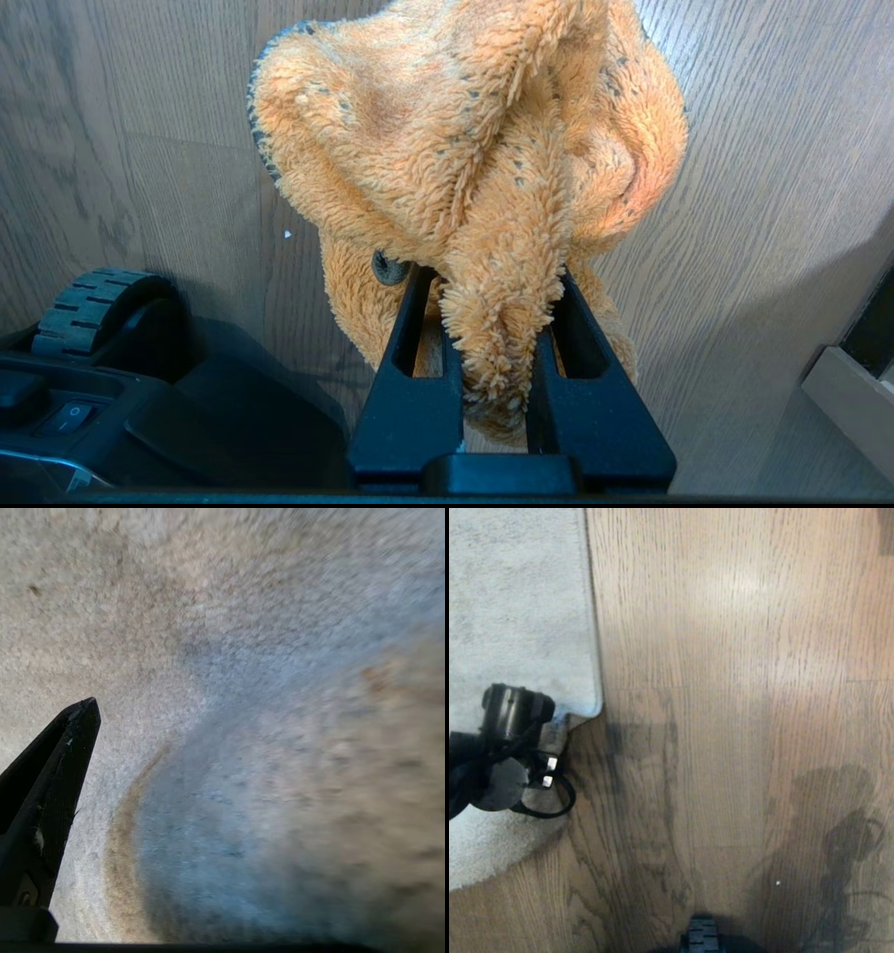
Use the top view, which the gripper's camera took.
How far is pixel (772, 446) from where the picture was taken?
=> about 0.456 meters
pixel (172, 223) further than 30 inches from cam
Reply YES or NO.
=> NO
